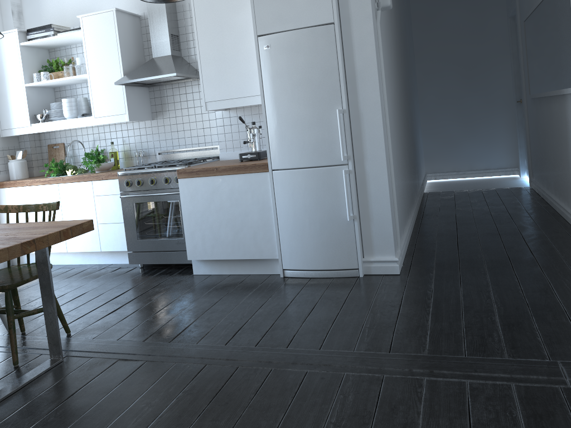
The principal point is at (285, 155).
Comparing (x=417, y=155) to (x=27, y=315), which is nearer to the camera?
(x=27, y=315)

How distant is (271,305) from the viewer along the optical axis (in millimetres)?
3149

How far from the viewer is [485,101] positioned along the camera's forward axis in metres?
7.66

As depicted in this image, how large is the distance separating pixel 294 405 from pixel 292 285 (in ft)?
4.93

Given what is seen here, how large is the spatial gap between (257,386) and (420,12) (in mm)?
6954

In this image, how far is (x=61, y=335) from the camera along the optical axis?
9.89 feet

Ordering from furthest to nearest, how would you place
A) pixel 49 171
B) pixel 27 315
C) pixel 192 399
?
1. pixel 49 171
2. pixel 27 315
3. pixel 192 399

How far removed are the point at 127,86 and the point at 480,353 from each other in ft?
12.0

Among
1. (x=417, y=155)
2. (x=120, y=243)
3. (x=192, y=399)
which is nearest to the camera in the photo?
(x=192, y=399)

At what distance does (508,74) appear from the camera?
7.53 metres

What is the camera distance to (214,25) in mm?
4043

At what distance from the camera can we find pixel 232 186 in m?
3.78

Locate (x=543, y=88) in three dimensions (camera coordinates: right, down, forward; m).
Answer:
(2.64, -0.69, 5.03)

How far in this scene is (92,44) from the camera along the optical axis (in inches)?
181

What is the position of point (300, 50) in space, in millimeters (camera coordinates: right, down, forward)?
(105, -741, 3481)

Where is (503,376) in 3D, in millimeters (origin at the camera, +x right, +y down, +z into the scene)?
(904, 918, 2039)

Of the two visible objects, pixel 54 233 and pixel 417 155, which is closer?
pixel 54 233

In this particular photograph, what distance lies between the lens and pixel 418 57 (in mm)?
7916

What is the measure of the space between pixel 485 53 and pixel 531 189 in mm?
2441

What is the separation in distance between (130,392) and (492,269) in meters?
2.44

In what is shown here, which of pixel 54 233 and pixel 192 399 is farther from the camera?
pixel 54 233

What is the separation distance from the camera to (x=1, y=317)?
10.3 ft

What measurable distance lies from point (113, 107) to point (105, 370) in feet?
8.86
